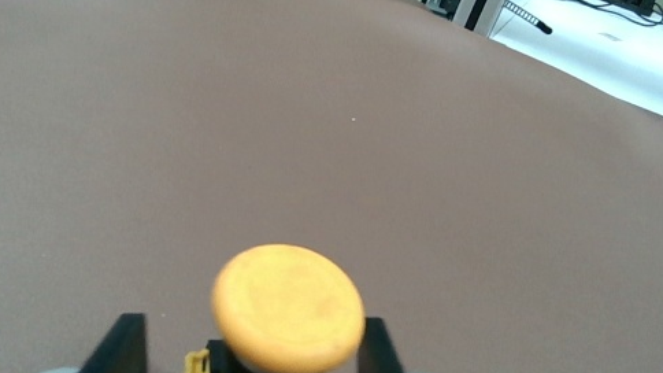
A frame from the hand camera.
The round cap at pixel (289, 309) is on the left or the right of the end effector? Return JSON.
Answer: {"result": "right"}
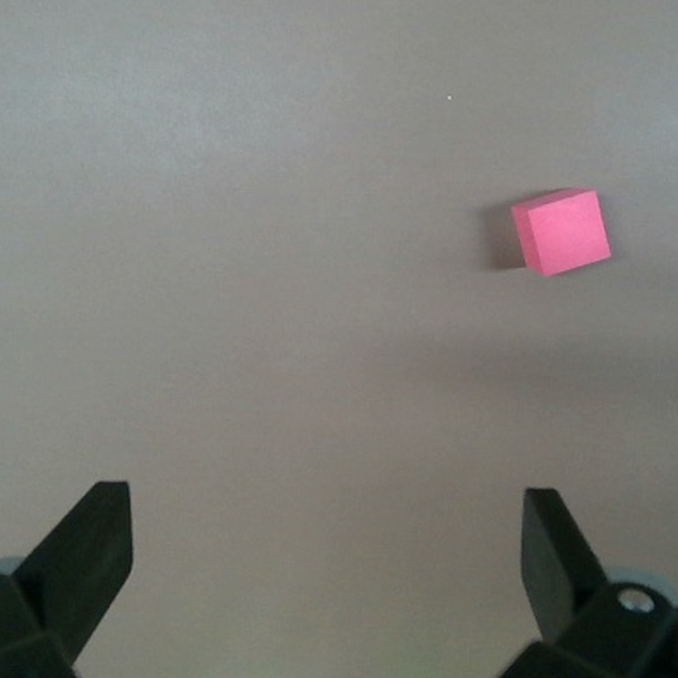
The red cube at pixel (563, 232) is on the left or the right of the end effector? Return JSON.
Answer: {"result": "right"}
